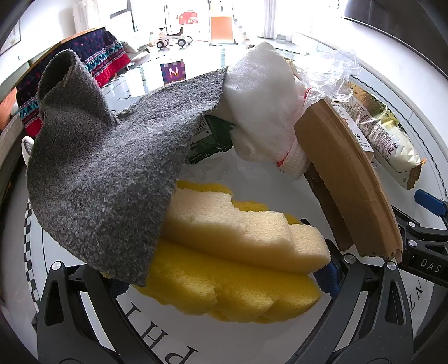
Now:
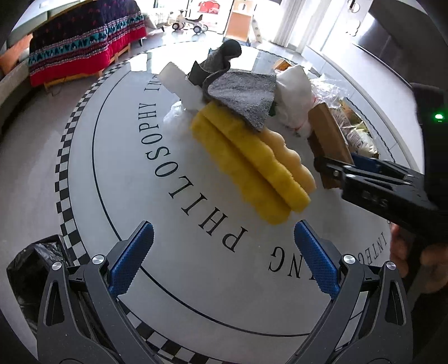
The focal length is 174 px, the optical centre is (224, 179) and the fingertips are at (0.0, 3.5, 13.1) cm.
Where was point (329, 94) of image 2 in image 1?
[330, 77]
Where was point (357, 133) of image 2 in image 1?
[384, 130]
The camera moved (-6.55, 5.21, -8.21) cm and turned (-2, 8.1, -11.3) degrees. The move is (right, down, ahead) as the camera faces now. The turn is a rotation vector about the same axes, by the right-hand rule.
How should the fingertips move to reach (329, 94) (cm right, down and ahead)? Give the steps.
Match in image 1: (330, 77)
Lens distortion: too large to triangulate
Depth by eye ≈ 21.3 cm
Right of the camera ≈ 16.6 cm
Down from the camera ≈ -13.4 cm
From the fingertips = (right, down, depth) - fingertips = (16.6, -13.4, 21.3) - (0.0, 3.5, 13.1) = (16.6, -16.9, 8.2) cm
Between the fingers? no
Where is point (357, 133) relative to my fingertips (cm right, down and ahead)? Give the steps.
Match in image 1: (384, 130)
Lens distortion: too large to triangulate
Depth by eye ≈ 22.0 cm
Right of the camera ≈ 22.1 cm
Down from the camera ≈ -7.7 cm
From the fingertips = (right, down, depth) - fingertips = (22.1, -7.7, 22.0) - (0.0, 3.5, 13.1) = (22.1, -11.2, 8.9) cm
Between the fingers? no
